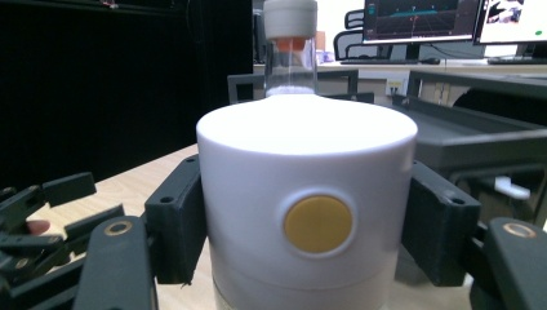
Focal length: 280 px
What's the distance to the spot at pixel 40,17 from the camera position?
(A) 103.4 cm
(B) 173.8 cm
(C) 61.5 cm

(A) 103.4 cm

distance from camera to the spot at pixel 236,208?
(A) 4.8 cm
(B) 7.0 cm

(B) 7.0 cm

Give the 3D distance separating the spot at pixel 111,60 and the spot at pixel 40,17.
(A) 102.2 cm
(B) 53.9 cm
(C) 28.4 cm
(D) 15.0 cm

(C) 28.4 cm

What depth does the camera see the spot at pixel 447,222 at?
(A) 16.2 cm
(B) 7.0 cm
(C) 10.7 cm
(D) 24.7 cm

(B) 7.0 cm

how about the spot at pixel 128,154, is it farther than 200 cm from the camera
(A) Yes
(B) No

(B) No

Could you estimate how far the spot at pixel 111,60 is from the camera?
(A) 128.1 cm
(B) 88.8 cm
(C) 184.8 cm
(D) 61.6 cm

(A) 128.1 cm

